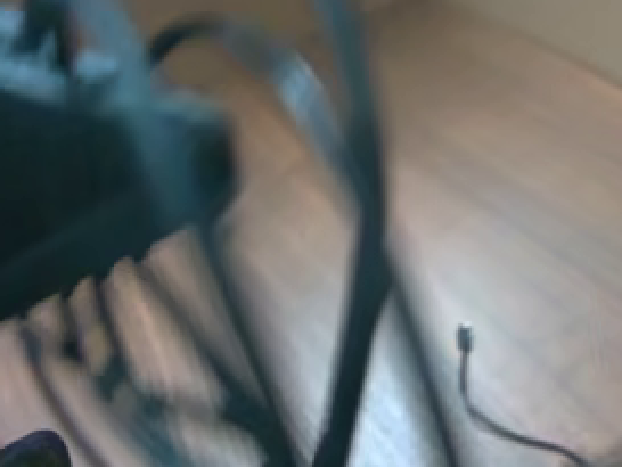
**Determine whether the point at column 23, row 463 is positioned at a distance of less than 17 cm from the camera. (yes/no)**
yes

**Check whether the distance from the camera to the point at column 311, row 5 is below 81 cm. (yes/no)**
no

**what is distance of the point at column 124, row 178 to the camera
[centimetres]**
12.7 cm

